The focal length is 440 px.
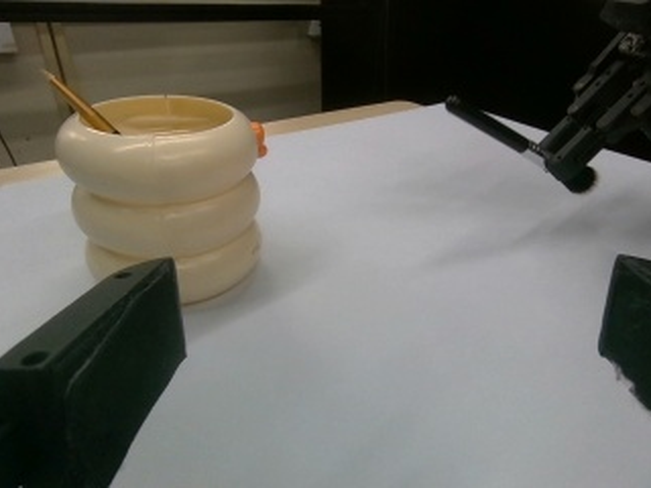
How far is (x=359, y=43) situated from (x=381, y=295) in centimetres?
136.1

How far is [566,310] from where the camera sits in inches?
10.70

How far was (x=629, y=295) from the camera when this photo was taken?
83 millimetres

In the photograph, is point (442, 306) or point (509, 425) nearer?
point (509, 425)

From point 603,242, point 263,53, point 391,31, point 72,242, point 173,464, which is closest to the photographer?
point 173,464

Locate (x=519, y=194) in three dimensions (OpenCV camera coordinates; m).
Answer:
(0.187, -0.048, 0.415)

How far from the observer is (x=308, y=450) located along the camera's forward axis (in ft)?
0.610

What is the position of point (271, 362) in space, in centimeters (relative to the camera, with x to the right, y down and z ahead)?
(-2.7, 6.1, 22.6)

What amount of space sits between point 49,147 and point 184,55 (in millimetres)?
515

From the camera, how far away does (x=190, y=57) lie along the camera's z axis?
151.3cm

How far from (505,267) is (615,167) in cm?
28.9

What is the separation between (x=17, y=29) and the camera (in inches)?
45.83

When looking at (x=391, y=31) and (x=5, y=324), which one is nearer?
(x=5, y=324)

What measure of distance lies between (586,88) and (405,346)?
0.815ft

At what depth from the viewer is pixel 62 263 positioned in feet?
0.942

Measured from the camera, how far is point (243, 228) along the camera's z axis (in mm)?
258

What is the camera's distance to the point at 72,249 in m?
0.302

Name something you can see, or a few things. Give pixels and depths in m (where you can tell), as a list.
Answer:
- brush (491, 125)
- holder (159, 192): 0.214 m
